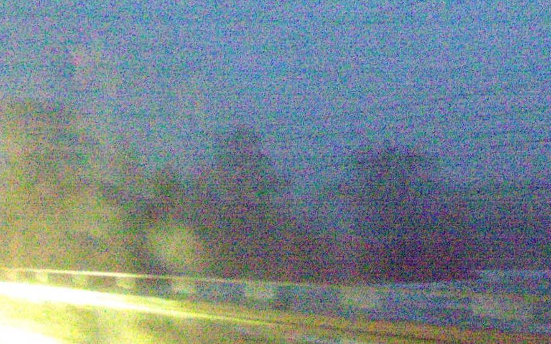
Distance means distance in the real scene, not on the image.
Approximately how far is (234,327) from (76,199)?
6971 centimetres

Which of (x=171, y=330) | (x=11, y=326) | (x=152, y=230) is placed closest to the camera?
(x=171, y=330)

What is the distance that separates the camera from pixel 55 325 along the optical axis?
13.4m

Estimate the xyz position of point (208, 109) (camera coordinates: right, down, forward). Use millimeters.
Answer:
(-268, -252, 2747)

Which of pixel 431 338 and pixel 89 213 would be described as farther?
pixel 89 213

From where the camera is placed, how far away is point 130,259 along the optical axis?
7285cm

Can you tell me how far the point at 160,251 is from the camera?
81.3 metres

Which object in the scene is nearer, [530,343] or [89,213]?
[530,343]

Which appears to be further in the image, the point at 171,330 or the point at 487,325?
the point at 487,325

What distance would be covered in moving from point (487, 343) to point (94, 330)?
15.0 meters

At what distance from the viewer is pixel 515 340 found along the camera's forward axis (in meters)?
21.4

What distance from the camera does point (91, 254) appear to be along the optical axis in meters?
73.8

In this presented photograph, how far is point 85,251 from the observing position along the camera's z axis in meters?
70.8

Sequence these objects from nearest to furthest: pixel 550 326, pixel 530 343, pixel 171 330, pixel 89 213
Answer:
pixel 171 330, pixel 530 343, pixel 550 326, pixel 89 213

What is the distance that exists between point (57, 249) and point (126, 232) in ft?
32.5

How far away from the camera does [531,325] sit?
81.4 ft

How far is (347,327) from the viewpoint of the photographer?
2765 cm

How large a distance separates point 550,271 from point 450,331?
18.2 m

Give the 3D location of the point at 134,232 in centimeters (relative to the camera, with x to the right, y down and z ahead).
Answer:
(-1628, 714, 7702)

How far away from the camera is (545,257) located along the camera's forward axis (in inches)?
273

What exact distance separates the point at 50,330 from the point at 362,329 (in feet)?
54.0

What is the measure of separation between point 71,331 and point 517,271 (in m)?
8.85

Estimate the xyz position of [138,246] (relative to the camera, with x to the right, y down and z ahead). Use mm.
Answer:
(-15601, 8634, 75682)
